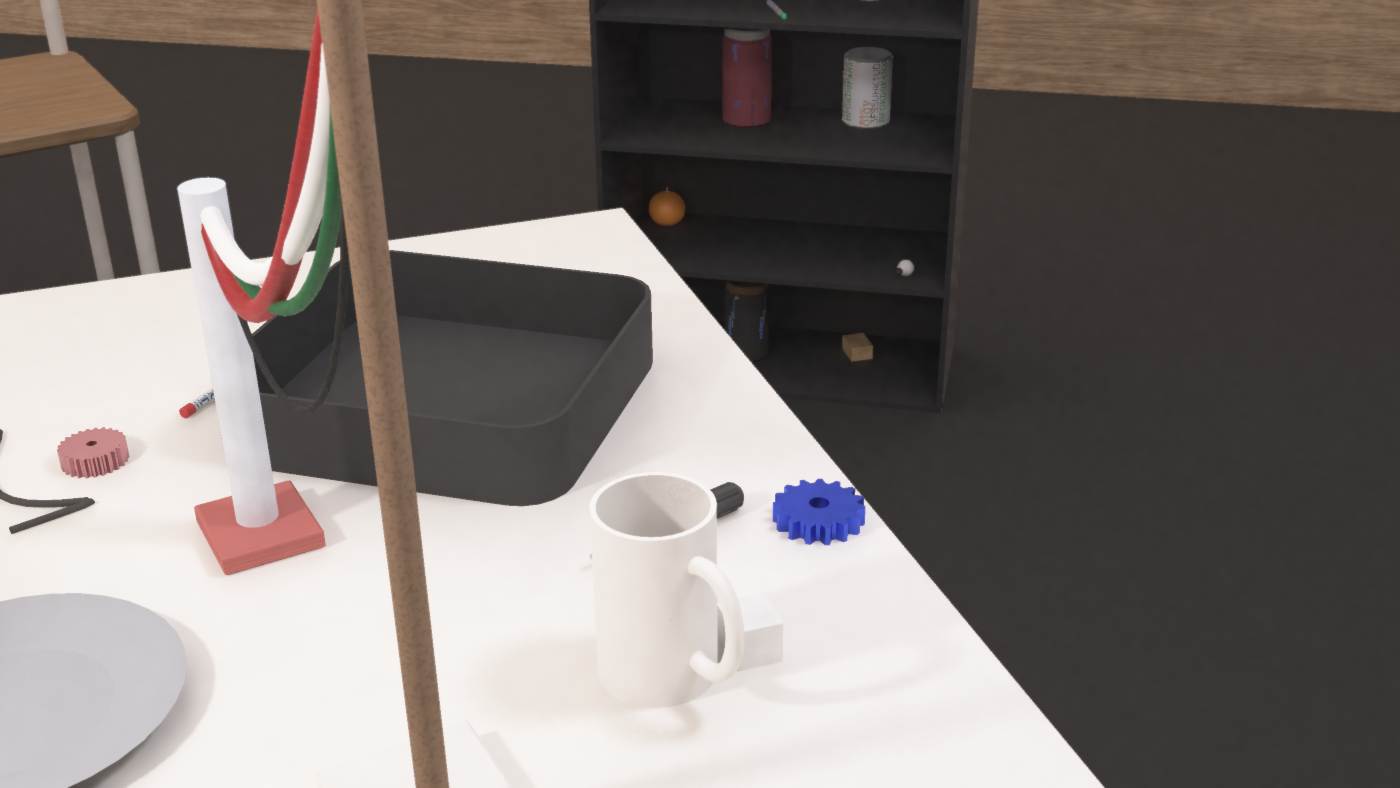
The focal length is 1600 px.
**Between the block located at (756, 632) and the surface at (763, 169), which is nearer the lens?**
the block located at (756, 632)

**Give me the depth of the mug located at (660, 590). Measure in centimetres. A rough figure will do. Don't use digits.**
eighty-four centimetres

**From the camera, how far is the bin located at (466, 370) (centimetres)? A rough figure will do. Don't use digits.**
one hundred twenty-two centimetres

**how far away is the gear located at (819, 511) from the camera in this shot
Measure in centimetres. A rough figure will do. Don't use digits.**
one hundred two centimetres

